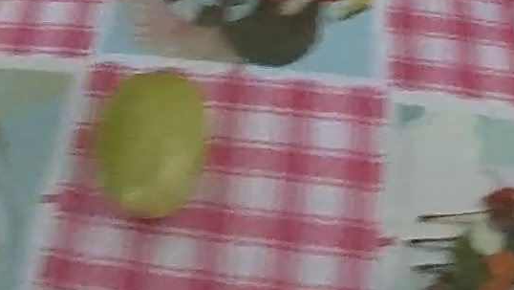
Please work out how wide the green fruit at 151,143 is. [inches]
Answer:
1.6 in
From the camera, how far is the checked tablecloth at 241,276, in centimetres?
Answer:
20.1 cm
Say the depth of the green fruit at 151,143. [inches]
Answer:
7.5 in
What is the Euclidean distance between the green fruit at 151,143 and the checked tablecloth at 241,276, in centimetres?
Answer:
5.7 cm
